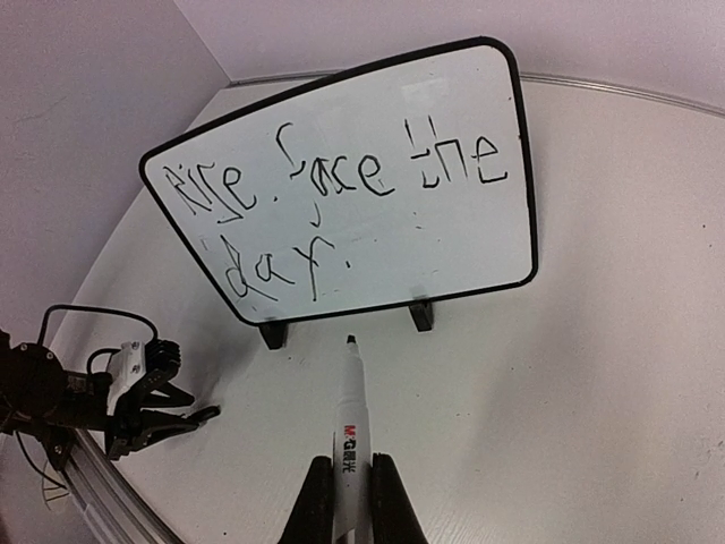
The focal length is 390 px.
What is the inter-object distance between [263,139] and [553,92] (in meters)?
0.404

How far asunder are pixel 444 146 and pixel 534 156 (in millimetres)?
222

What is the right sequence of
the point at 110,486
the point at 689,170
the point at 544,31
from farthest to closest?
the point at 544,31 > the point at 110,486 > the point at 689,170

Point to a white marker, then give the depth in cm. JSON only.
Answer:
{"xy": [349, 435], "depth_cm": 9.7}

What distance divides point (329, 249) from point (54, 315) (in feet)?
2.097

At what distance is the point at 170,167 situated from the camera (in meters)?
0.280

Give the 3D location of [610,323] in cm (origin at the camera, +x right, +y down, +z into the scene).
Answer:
(22.3, 4.4, 28.9)

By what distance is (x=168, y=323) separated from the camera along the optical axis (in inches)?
19.13

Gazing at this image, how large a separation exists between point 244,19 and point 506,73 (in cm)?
67.0

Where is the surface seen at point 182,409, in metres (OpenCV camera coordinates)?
(-0.200, 0.159, 0.408)

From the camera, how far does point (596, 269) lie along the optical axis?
12.43 inches

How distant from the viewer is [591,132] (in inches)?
15.23

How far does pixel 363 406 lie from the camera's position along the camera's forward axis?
10.7 cm

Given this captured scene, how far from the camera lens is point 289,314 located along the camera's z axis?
15.10 inches

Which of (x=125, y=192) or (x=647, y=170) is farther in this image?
(x=125, y=192)

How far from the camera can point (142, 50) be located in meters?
0.629

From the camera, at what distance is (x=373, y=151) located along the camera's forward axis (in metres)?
0.252

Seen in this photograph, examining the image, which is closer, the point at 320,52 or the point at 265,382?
the point at 265,382
